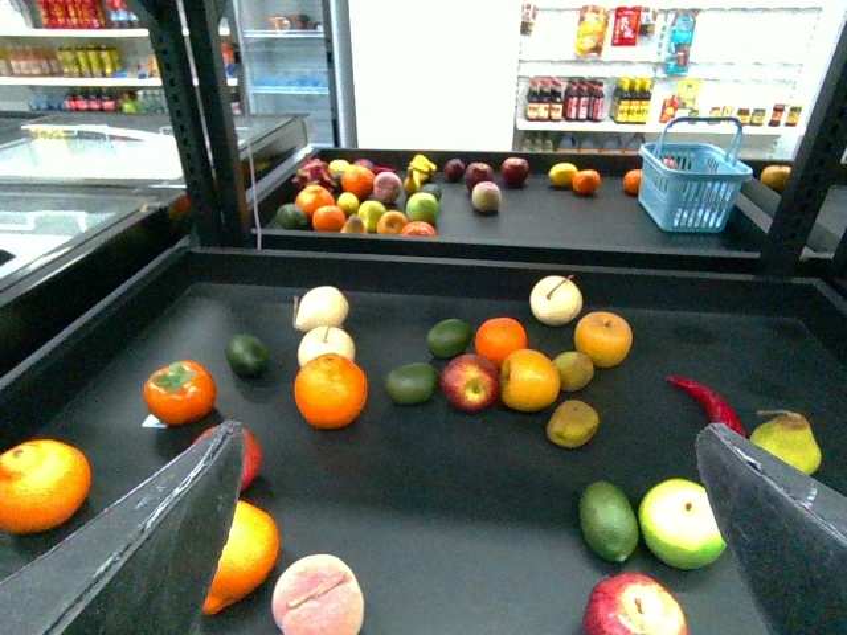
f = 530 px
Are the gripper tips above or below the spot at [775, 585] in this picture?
above
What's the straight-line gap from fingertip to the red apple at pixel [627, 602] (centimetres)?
43.2cm
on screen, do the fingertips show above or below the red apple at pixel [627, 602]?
above
